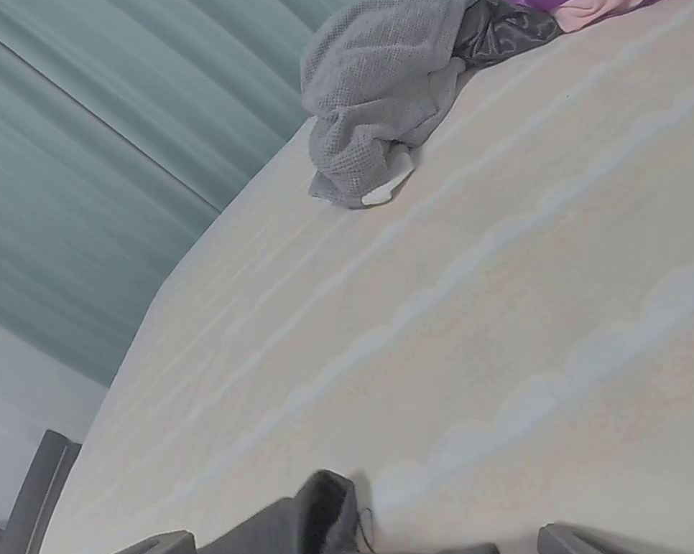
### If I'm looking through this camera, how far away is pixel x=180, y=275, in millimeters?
1068

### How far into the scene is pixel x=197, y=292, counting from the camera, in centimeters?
64.3

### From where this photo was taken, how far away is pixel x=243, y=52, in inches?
50.0

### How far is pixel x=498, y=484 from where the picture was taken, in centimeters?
9.2

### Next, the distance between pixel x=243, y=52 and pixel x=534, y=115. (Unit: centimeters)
137.4

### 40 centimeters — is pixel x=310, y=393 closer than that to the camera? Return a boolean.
True

